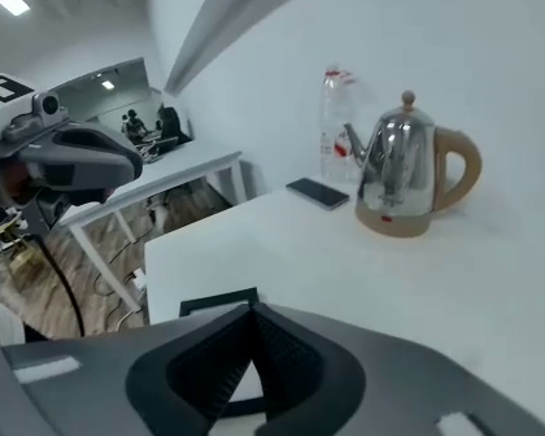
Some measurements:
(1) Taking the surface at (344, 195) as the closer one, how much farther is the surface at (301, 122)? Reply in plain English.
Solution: 7.3 in.
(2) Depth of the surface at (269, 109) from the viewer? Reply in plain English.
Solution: It's 29.7 in away.
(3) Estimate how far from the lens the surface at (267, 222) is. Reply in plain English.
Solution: Close to 16.5 in.
